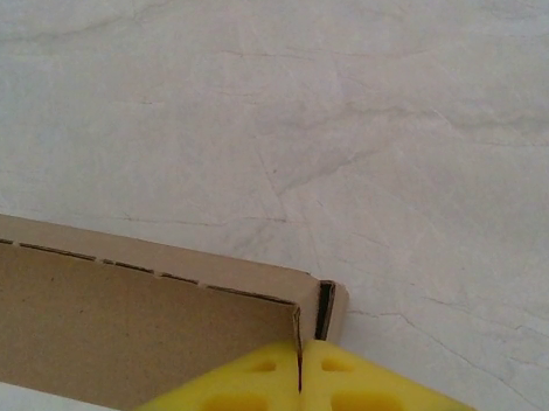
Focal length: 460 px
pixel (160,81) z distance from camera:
31.2 centimeters
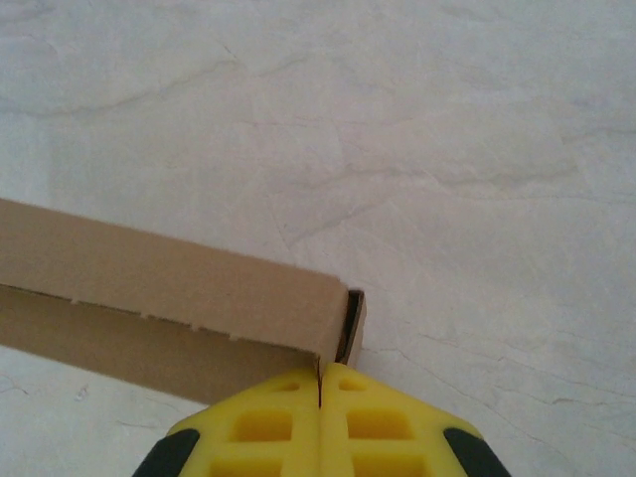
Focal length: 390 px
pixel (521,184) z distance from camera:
26.2 centimeters
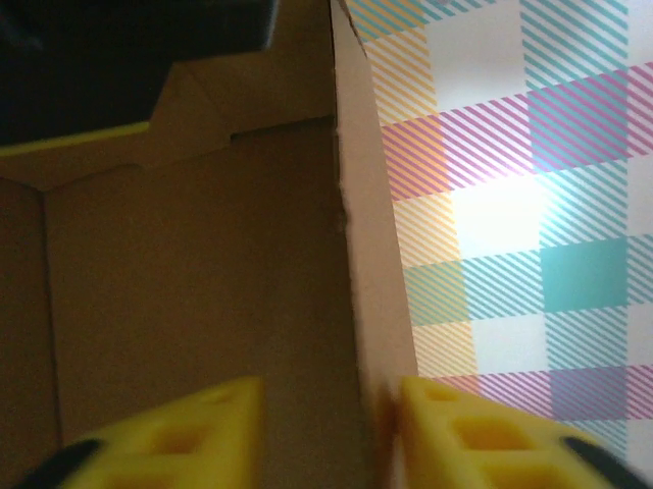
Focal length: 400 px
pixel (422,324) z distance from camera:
53.3 centimeters
